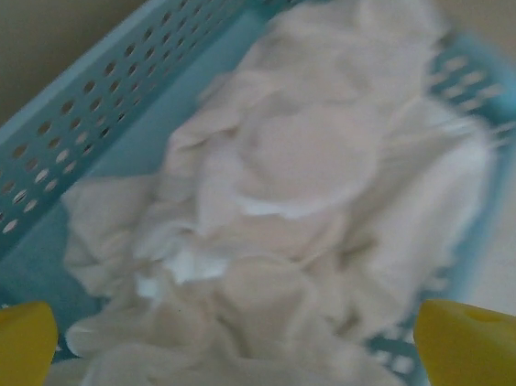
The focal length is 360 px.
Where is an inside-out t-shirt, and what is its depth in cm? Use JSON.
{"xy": [301, 176], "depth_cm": 16.6}
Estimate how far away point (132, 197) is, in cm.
20.1
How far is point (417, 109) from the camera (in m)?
0.21
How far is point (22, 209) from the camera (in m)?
0.19
